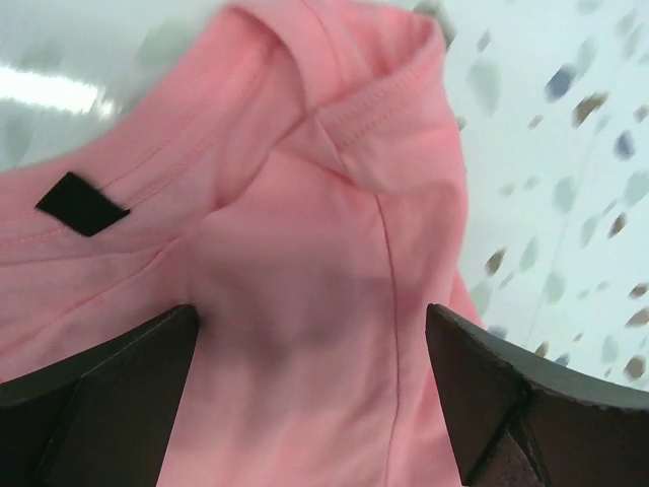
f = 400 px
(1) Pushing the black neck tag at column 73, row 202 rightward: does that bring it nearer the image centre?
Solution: yes
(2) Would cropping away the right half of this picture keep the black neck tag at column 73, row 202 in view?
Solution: yes
